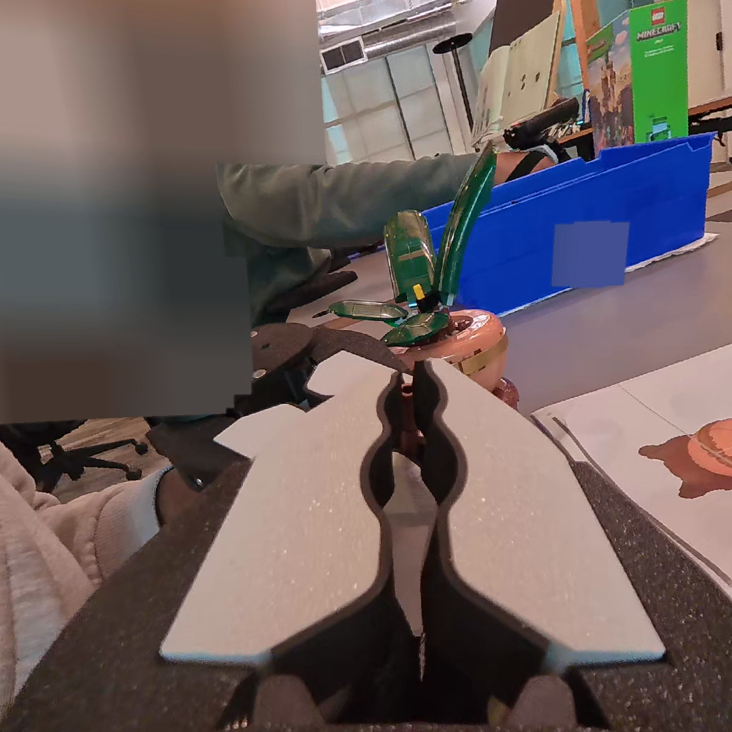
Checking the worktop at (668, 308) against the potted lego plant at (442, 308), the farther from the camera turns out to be the worktop.
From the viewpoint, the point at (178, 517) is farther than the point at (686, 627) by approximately 24 millimeters.
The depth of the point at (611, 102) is 923 millimeters.
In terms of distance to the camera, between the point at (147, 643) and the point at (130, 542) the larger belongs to the point at (130, 542).
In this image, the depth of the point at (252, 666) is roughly 60 millimeters.
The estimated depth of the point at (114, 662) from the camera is 62 millimeters.
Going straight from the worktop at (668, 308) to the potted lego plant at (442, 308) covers 228 millimeters.
